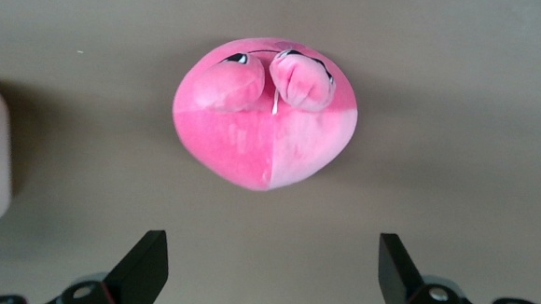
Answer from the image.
Q1. Ignoring the half of the frame that the box seen at column 4, row 156 is missing from, which half remains to look at, right or left?
A1. Left

Q2. After a quarter turn to the right, which edge would the box seen at column 4, row 156 be closer to, the top or bottom?
A2. Top

